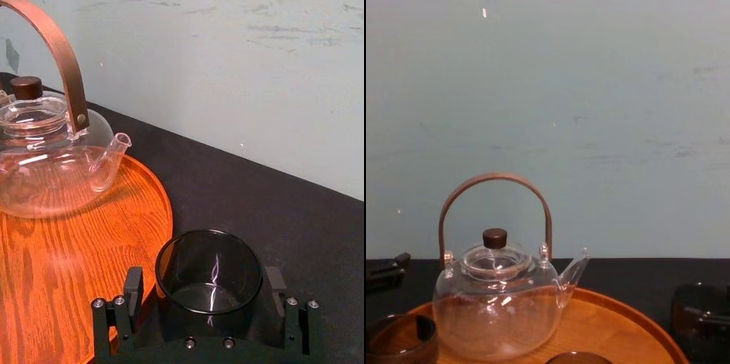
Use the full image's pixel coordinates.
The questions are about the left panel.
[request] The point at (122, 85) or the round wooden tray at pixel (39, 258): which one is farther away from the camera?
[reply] The point at (122, 85).
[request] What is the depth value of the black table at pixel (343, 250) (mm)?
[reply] 267 mm, roughly.
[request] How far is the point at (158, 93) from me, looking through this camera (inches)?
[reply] Looks like 18.7 in.
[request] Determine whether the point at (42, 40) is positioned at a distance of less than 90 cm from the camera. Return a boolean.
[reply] true
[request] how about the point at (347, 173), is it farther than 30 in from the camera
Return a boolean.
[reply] false
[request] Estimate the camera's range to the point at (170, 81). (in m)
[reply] It's 0.449 m away.
